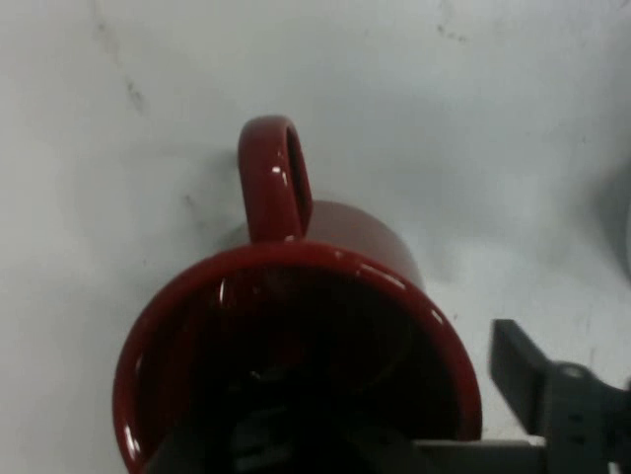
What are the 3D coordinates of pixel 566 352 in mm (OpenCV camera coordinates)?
(97, 45, 233)

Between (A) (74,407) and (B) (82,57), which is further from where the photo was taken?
(A) (74,407)

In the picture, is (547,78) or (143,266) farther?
(143,266)

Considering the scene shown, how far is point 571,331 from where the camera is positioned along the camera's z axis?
23.1cm

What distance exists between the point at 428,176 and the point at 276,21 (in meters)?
0.077

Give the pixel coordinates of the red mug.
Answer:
[296, 326]

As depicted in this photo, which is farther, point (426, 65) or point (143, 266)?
point (143, 266)

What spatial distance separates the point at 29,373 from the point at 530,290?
0.678 feet

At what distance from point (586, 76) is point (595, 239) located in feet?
0.193

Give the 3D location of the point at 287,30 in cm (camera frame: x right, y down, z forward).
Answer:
(-1.0, -7.2, 20.9)

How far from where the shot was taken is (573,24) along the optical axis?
0.665ft

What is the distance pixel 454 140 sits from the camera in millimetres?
215

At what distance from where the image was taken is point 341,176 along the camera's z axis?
221mm

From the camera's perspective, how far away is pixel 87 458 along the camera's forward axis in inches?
10.29

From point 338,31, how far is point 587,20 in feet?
0.273

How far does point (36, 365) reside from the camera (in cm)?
25.1

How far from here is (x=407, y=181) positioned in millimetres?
220

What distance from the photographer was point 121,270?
0.778 ft
